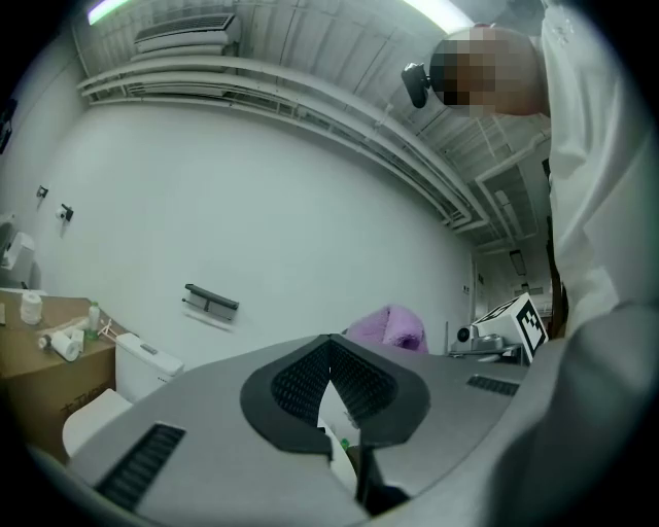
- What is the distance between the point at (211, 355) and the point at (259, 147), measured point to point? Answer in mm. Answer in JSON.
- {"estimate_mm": 1455}
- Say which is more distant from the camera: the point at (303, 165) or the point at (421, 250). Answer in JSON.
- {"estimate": "point at (421, 250)"}
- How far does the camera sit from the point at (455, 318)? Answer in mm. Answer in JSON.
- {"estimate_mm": 1486}
